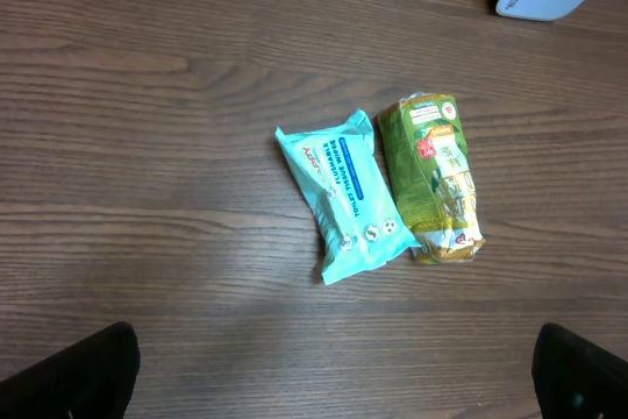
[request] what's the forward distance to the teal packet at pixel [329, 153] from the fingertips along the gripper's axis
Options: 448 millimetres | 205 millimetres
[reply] 205 millimetres
